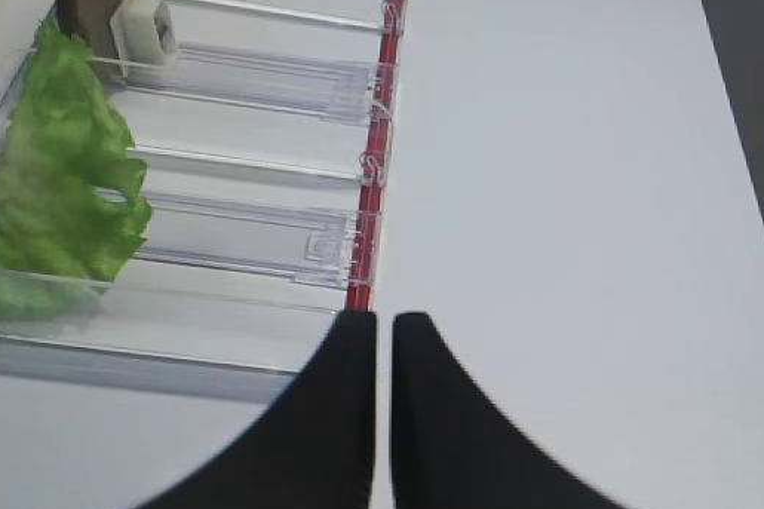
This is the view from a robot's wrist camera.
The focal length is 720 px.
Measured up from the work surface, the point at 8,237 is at 37 mm.
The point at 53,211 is 49 mm above the work surface.
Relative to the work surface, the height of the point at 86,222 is 49 mm.
